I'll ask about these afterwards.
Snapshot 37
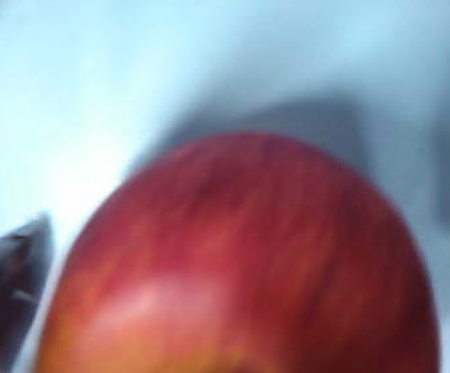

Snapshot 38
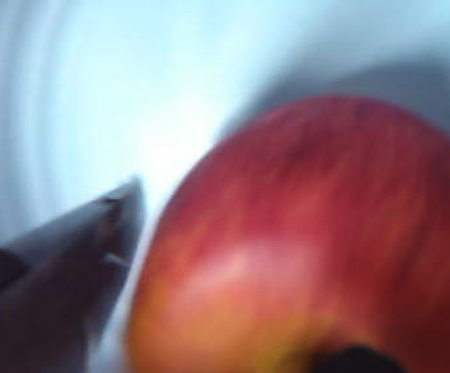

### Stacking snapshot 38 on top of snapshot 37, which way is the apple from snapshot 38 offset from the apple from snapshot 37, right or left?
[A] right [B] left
[A] right

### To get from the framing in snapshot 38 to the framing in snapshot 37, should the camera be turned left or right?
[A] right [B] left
[A] right

